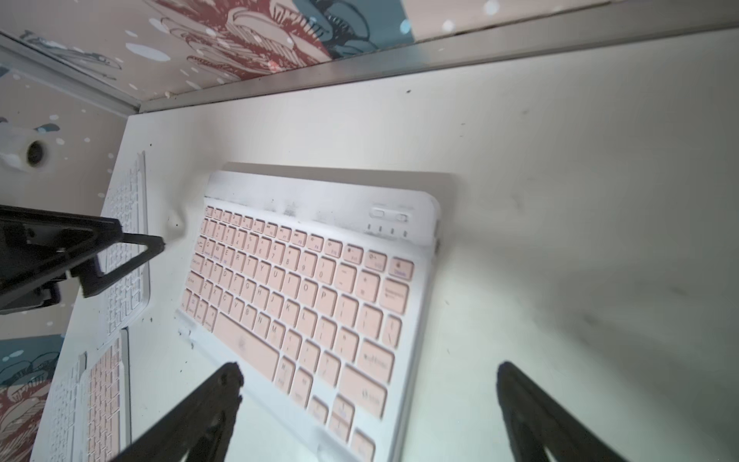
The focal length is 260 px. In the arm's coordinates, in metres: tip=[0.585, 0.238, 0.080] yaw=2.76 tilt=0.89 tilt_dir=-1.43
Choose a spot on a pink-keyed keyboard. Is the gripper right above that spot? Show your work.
Pink-keyed keyboard: pixel (301, 299)
Where the gripper would land: (419, 355)
Error right in the picture ≈ -0.081 m
Error up in the picture ≈ 0.027 m
Picture right, in the arm's axes = (cos(yaw), sin(yaw)) = (cos(2.76), sin(2.76)) = (-0.928, 0.372)
Picture up, in the arm's axes = (-sin(yaw), cos(yaw)) = (-0.372, -0.928)
Move = error right × picture right + error up × picture up = -0.081 × (-0.928, 0.372) + 0.027 × (-0.372, -0.928) = (0.065, -0.055) m
Goal = tip + move = (0.585, 0.238) + (0.065, -0.055) = (0.650, 0.183) m
Length of the move = √(0.065² + (-0.055)²) = 0.085 m
Lined up (within 0.02 m)? 0.085 ≥ 0.02, so no
